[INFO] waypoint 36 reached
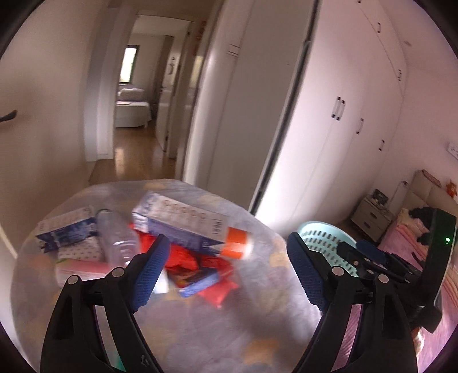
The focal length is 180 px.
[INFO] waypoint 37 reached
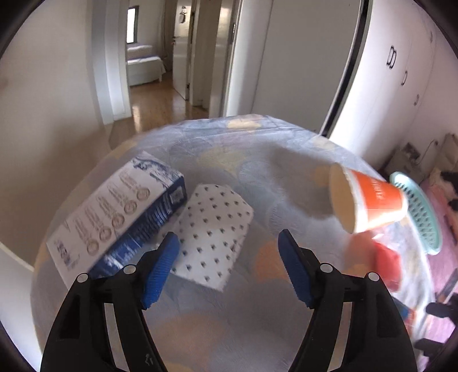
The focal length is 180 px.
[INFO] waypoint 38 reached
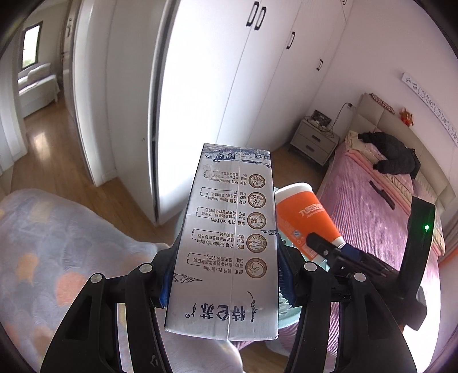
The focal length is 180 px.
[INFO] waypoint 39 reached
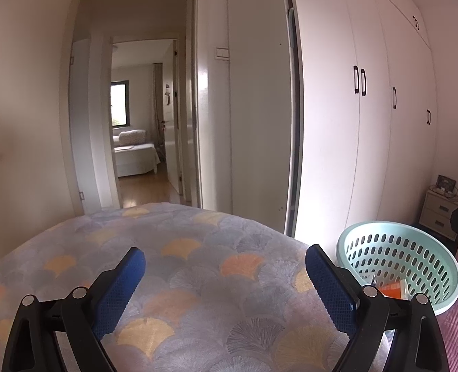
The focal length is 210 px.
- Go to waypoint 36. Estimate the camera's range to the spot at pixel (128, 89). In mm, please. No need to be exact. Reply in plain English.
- Along the camera's viewing axis, the spot at pixel (128, 89) is 3227 millimetres out.
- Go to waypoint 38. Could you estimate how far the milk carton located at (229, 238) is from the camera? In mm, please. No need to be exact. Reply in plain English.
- As far as I can tell, the milk carton located at (229, 238) is 98 millimetres from the camera.
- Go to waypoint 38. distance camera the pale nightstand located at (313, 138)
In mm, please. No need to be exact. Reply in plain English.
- Measured from the camera, the pale nightstand located at (313, 138) is 1701 millimetres away.
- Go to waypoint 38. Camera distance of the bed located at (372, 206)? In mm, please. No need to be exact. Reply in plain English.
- The distance between the lens and the bed located at (372, 206) is 779 millimetres.
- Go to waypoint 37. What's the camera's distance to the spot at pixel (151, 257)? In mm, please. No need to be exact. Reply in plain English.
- Along the camera's viewing axis, the spot at pixel (151, 257) is 83 millimetres out.
